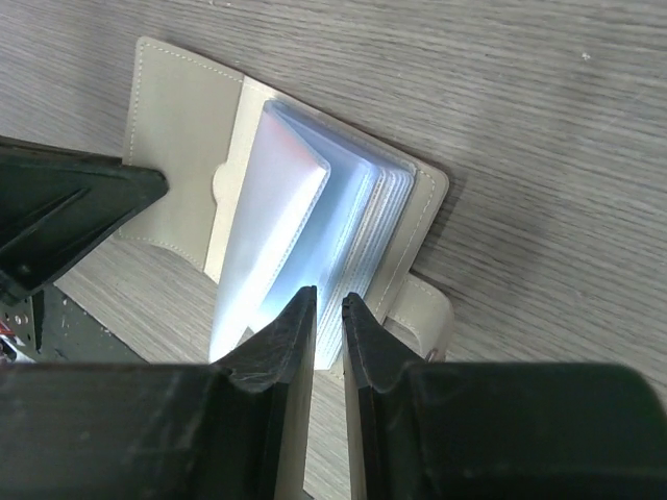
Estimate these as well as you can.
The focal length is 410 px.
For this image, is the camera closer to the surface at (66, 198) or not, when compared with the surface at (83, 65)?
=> Yep
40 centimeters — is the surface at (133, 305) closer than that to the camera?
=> Yep
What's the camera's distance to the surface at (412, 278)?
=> 15.8 centimeters
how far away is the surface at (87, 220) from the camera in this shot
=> 19.1 centimeters
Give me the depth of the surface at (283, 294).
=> 14.9 centimeters
